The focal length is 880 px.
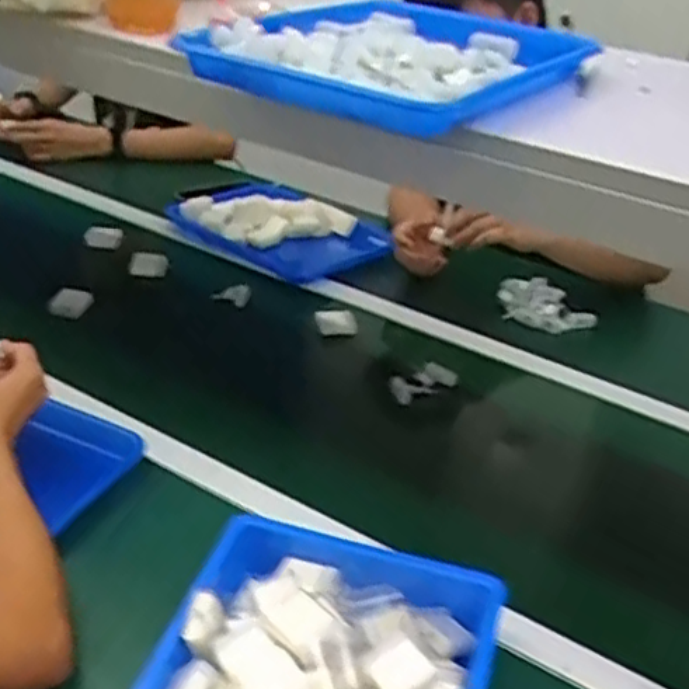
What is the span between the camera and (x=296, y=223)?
128.1cm

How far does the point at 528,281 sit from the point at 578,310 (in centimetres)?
7.1

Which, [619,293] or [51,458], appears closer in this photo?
[51,458]

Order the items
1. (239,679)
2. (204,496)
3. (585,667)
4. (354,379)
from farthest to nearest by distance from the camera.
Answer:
(354,379) → (204,496) → (585,667) → (239,679)

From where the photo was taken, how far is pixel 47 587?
67.0cm

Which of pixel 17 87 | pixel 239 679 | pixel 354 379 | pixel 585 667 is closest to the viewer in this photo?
pixel 239 679

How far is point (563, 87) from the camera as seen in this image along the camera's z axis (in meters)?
0.712

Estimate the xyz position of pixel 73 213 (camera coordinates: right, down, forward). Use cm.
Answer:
(-38.4, -18.5, 125.2)

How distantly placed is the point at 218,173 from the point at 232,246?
288 mm

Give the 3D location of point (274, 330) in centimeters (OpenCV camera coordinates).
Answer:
(-9.6, -1.9, 119.7)

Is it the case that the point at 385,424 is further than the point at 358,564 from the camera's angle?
Yes

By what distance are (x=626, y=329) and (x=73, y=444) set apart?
657 mm

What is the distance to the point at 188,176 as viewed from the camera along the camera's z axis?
4.757 feet

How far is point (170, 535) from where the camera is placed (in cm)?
83.5

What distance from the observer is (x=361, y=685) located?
0.600 meters

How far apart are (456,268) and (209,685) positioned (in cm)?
62.1

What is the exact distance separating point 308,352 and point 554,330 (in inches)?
13.90

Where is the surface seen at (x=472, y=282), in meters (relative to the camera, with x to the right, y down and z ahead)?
(0.158, -0.076, 1.087)

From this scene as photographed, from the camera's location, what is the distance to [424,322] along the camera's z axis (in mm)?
1052

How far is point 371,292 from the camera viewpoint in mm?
1097

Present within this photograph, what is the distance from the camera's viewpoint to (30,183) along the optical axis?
51.31 inches

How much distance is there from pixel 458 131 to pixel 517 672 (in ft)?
1.402
